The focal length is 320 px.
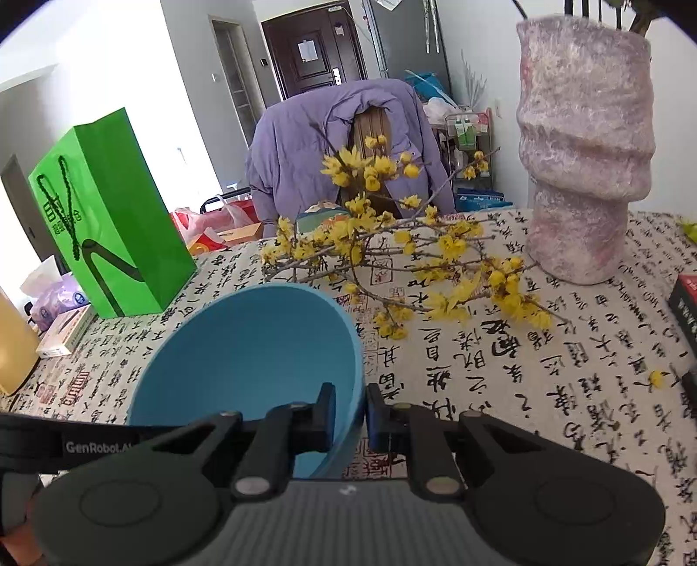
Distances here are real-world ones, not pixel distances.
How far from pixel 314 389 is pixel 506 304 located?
155 millimetres

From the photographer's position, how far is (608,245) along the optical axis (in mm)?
229

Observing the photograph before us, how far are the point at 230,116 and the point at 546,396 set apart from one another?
3.43 metres

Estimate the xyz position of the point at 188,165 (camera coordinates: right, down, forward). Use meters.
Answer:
(-1.395, -1.290, 2.333)

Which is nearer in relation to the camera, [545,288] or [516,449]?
[516,449]

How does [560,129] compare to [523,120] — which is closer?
[560,129]

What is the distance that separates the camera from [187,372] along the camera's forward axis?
18.8cm

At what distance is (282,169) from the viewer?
88.5cm

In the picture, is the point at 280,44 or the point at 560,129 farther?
the point at 280,44

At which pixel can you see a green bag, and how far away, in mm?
(104, 226), 306 mm

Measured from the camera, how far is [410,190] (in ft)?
2.81

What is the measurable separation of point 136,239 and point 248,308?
10.67 inches

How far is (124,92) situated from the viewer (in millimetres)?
1792

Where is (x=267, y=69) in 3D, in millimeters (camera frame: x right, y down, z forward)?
(-1128, -3370, 3394)

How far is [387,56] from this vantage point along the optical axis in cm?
206.3

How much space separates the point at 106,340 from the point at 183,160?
8.493 ft

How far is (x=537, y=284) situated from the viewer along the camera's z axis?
10.79 inches

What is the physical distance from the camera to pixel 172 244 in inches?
16.00

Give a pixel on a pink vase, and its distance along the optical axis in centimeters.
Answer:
(584, 174), 19.0 centimeters
